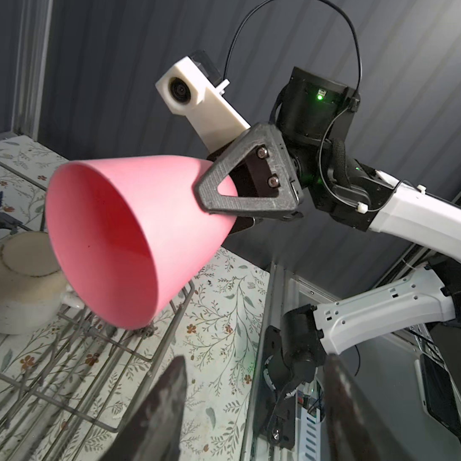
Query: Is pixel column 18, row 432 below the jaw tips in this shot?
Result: Yes
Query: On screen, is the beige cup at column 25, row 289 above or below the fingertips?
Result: Above
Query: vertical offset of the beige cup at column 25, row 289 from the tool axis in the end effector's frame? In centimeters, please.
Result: 13.0 cm down
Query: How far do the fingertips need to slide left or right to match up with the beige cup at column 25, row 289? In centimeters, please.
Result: 25.3 cm to the left
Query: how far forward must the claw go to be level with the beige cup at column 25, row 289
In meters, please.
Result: Approximately 0.186 m
